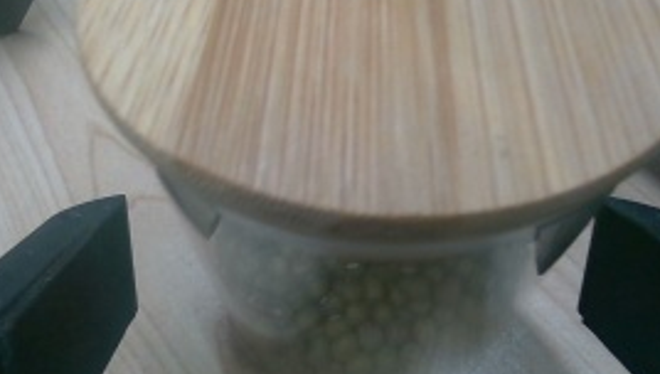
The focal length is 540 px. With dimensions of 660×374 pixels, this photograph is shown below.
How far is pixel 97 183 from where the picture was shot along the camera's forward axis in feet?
0.436

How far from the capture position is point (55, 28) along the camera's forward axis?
16.7 cm

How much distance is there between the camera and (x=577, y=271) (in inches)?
4.54

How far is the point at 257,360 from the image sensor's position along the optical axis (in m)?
0.106

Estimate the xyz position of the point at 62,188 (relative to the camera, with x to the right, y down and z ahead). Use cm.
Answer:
(-6.7, 0.0, 13.2)

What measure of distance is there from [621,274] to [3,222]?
13.1 cm

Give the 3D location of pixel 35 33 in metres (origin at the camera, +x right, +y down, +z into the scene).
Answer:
(-0.094, -0.049, 0.167)

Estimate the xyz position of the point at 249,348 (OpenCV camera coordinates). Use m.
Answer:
(-0.016, 0.032, 0.106)

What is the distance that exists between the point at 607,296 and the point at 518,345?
0.027 meters

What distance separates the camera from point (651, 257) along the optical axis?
0.246 feet

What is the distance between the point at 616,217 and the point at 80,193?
117 mm

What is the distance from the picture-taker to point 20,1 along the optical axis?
0.156 m

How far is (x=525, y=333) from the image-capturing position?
4.27 inches

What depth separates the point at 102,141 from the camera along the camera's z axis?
0.461 feet

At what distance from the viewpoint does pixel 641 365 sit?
0.257 feet

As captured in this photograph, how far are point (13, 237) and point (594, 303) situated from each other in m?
0.124
